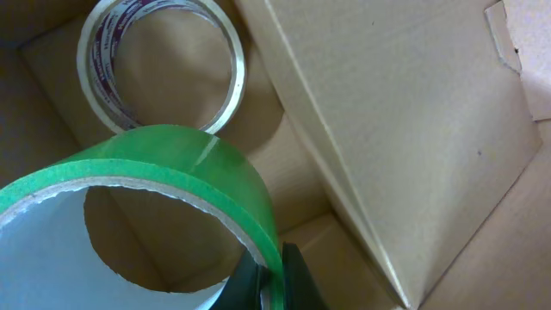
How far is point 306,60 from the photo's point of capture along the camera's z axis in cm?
8.3

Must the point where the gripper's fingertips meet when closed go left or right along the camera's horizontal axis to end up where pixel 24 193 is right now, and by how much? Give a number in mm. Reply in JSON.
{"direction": "left", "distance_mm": 58}

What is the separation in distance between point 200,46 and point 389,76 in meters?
0.125

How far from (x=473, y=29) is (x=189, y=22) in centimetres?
15.0

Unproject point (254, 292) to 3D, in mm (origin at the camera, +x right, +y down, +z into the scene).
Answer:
(-4, 33, 67)

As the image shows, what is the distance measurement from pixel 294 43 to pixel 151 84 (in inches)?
5.06

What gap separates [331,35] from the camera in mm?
85

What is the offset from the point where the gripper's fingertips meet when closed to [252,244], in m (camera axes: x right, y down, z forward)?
(-0.005, -0.011, -0.023)

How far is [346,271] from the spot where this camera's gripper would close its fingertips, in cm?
5.5

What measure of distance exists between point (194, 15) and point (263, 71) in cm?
5.5

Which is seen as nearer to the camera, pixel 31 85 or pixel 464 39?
pixel 464 39

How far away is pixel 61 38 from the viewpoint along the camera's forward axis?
17.3 cm

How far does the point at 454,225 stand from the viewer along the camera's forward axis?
0.103 m

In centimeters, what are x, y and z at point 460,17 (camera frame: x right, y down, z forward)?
(7.4, -5.4, 11.0)

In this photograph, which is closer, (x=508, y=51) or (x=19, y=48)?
(x=508, y=51)

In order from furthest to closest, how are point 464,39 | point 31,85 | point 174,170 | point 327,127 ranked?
1. point 31,85
2. point 464,39
3. point 327,127
4. point 174,170

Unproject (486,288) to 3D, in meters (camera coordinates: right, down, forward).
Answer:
(0.071, 0.045, 0.092)

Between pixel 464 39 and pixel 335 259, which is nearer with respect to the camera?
pixel 464 39

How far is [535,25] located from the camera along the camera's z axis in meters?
0.129

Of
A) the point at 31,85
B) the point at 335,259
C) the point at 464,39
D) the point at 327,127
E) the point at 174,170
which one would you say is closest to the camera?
the point at 174,170

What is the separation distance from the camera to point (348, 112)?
0.088 m

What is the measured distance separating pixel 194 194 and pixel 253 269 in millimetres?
26

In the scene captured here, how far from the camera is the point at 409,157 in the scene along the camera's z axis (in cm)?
9.7

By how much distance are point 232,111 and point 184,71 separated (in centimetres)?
4.5

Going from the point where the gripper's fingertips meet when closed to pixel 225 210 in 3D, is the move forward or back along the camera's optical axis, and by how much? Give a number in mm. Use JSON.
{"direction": "back", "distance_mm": 27}

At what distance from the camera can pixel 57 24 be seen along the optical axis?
167 mm

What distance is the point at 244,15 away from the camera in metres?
0.161
